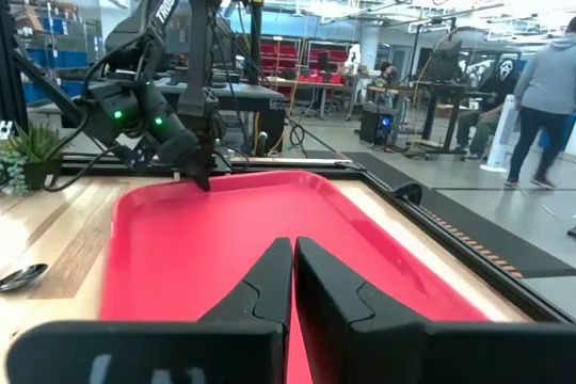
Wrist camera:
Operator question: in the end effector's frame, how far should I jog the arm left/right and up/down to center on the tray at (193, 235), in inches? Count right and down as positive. [-4.1, 6.5]
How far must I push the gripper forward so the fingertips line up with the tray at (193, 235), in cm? 33.7
